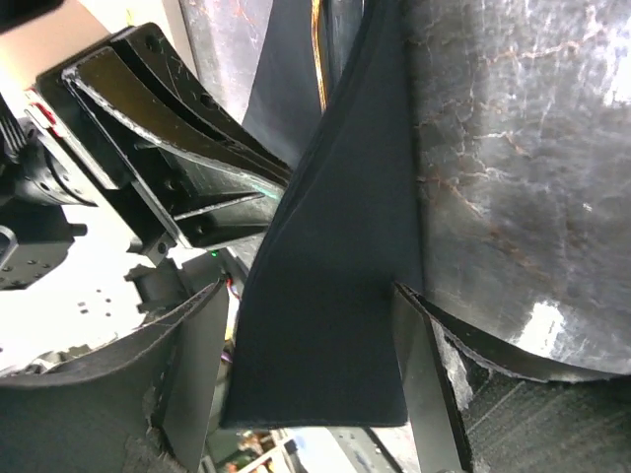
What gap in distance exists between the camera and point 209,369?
4.68 inches

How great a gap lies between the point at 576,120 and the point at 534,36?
21 millimetres

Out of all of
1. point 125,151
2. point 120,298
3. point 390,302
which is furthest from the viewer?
point 120,298

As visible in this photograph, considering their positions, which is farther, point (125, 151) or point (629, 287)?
point (125, 151)

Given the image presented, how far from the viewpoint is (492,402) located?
0.213 feet

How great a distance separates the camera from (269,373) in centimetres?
12.7

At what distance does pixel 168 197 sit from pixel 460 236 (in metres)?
0.13

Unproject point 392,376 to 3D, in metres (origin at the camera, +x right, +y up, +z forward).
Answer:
(0.031, -0.054, 0.148)

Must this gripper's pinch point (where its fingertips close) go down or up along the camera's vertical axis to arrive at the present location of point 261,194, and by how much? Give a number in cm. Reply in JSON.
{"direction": "up", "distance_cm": 4.0}

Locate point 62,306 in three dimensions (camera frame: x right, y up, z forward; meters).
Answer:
(-0.298, -0.083, 0.452)

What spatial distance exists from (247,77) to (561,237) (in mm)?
202

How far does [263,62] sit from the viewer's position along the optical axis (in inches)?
8.35

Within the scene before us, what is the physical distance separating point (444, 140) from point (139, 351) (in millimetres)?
105

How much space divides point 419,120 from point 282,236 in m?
0.06

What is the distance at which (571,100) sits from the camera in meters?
0.09

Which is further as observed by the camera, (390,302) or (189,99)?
(189,99)

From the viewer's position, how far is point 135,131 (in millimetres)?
156

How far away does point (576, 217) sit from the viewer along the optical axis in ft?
0.32

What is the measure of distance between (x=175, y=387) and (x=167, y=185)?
0.12m

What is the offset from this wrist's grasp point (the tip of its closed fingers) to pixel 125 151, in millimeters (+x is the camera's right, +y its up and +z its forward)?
(-80, 58, 18)

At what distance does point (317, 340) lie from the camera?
0.14m

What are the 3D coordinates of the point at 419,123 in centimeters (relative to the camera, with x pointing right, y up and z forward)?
(3.6, 3.8, 13.0)

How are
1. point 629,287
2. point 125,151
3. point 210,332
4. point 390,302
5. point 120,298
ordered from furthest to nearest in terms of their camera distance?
point 120,298 > point 125,151 > point 390,302 > point 210,332 > point 629,287

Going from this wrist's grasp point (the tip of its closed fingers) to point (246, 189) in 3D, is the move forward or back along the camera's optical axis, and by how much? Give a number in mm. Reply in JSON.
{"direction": "forward", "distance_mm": 30}

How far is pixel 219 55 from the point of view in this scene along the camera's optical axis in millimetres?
270

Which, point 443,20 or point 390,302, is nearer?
point 443,20

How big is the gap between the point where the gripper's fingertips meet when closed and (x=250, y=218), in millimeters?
63
